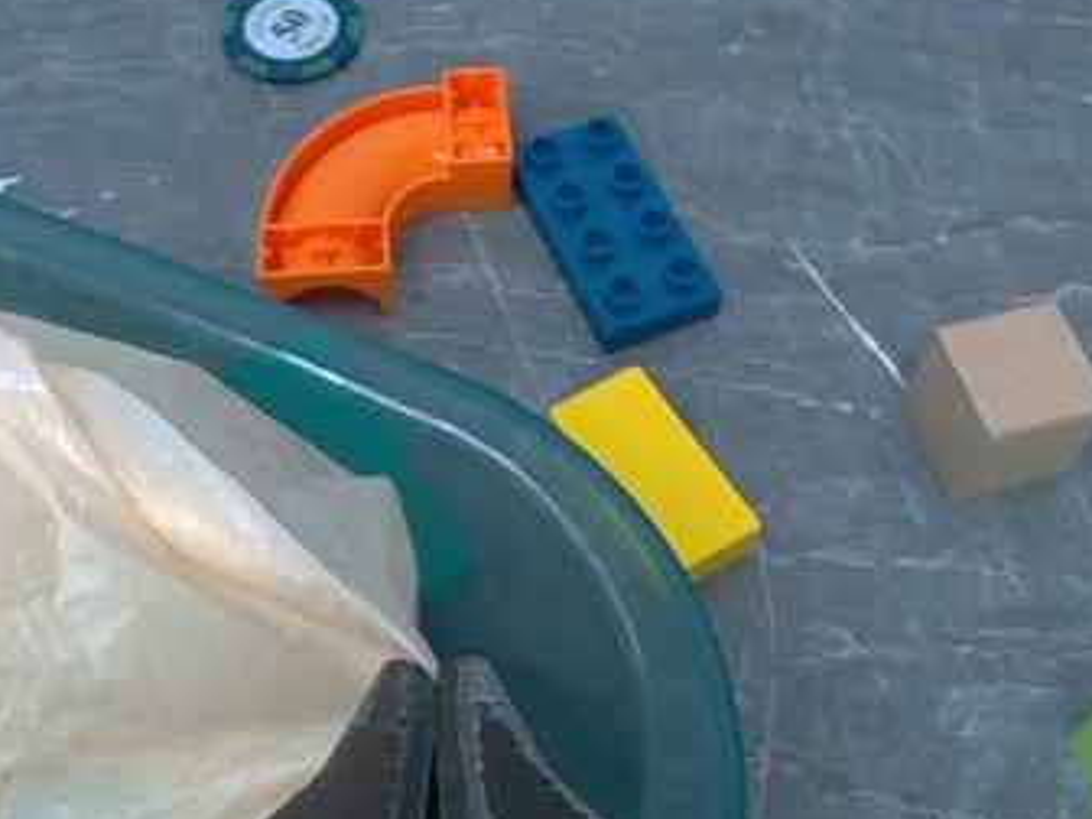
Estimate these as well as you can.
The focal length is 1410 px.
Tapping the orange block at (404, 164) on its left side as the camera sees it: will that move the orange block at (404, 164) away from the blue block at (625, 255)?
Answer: no
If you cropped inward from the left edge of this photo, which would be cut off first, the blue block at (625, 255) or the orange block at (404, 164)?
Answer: the orange block
